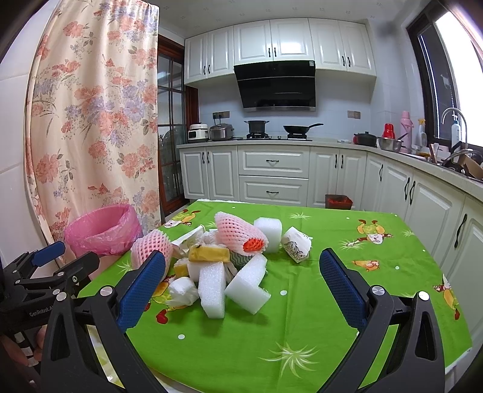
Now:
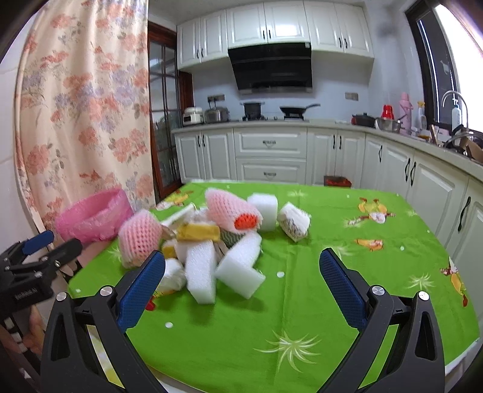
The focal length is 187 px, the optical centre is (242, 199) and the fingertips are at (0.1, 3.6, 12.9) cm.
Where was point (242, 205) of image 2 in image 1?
[249, 229]
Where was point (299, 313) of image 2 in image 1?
[299, 327]
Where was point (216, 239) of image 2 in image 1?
[226, 260]
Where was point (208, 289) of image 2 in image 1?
[219, 305]
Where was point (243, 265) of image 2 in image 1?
[250, 284]
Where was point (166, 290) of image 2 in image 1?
[178, 305]
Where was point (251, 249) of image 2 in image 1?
[257, 270]
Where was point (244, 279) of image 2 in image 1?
[250, 296]
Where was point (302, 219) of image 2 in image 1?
[304, 242]
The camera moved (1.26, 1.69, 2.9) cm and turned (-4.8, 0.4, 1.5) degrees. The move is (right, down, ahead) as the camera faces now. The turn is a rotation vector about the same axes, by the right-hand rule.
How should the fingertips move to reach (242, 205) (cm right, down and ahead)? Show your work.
Match in image 1: (249, 229)
Lens distortion: small
With the camera's turn undone = (249, 229) rotated by (4.8, -0.4, -1.5) degrees = (248, 213)
Parallax in y = 213 - 205 = 8 px, too small to triangulate
Estimated depth: about 30.4 cm
Right of the camera = (x - centre x) * depth / focal length = (242 - 242) * 30.4 / 187 = 0.0 cm
Down from the camera = (y - centre y) * depth / focal length = (205 - 199) * 30.4 / 187 = 1.0 cm
From the fingertips = (right, down, depth) - fingertips = (0.0, 1.0, 30.4) - (0.1, 3.6, 12.9) = (-0.1, -2.6, 17.5) cm
Is that point where the fingertips would close? no
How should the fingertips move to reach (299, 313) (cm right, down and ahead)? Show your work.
Match in image 1: (299, 327)
Lens distortion: too large to triangulate
Estimated depth: about 20.8 cm
Right of the camera: about 7.6 cm
Down from the camera: about 15.2 cm
From the fingertips = (right, down, depth) - fingertips = (7.6, 15.2, 20.8) - (0.1, 3.6, 12.9) = (7.5, 11.6, 7.9) cm
Is that point where the fingertips would close? no
